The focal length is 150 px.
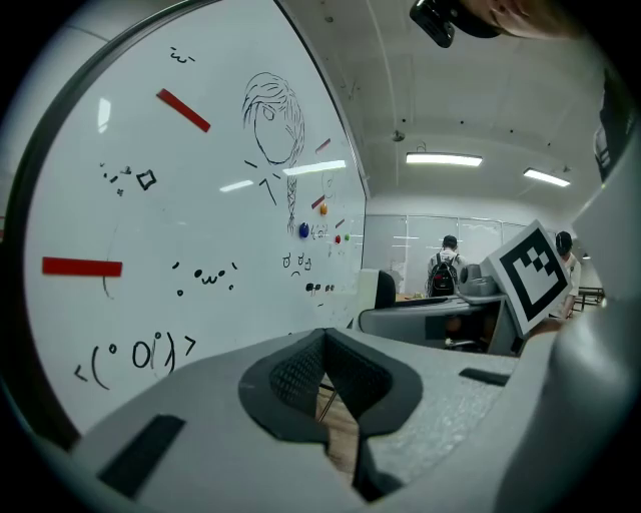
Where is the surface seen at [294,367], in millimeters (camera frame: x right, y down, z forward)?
(-14, 58, 67)

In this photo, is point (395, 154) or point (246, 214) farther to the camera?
point (395, 154)

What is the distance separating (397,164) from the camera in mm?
2520

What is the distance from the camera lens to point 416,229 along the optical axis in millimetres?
2804

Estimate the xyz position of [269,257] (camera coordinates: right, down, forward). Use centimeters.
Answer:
(-7.7, 0.2, 21.6)

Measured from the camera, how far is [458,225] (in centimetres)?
248.6

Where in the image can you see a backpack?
(441, 273)

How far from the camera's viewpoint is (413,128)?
2012mm

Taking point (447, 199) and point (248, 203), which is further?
point (447, 199)

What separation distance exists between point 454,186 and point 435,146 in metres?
1.042

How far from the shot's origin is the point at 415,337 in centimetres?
10.2

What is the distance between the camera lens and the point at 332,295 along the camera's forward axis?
0.497 m

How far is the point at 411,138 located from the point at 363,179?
128.7cm

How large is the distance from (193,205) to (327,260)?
352 millimetres

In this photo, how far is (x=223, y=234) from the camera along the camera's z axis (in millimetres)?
145

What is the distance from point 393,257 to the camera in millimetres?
2916

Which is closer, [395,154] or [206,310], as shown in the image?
[206,310]

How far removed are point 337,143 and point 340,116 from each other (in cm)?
15.6
